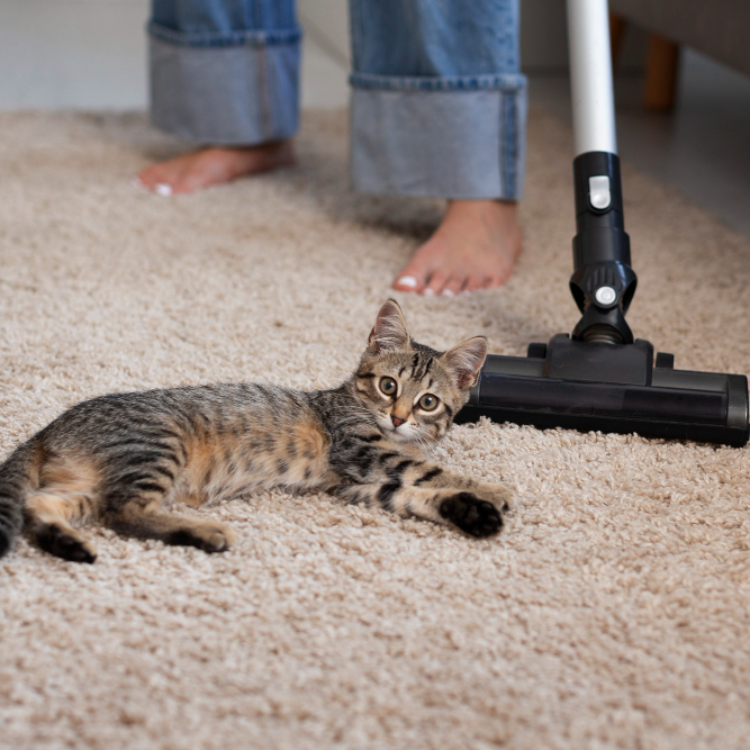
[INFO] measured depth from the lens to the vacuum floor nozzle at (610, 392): 1.310 meters
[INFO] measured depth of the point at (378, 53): 1.739 meters
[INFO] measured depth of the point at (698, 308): 1.615 meters
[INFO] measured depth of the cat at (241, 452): 1.206 meters
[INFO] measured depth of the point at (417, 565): 1.124 meters
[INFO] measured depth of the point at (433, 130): 1.709 meters
